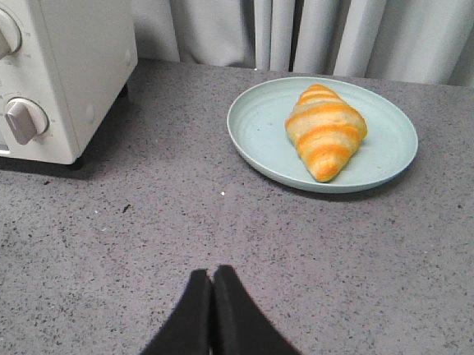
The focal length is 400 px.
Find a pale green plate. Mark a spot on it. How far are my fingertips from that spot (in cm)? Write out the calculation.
Where the fingertips would meet: pixel (216, 297), depth ≈ 11.7 cm
Pale green plate: pixel (260, 131), depth ≈ 47.0 cm
Ahead = object depth - fingertip depth = 47.0 - 11.7 = 35.3 cm
Right of the fingertips ≈ 5.4 cm
Down from the fingertips ≈ -9.8 cm
Straight-line distance = sqrt(ahead^2 + right^2 + down^2) = sqrt(35.3^2 + 5.4^2 + (-9.8)^2) = 37.0 cm
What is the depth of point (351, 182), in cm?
40.4
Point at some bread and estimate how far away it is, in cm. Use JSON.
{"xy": [326, 130], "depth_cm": 40.8}
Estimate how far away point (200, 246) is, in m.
0.352
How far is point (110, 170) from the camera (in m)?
0.422
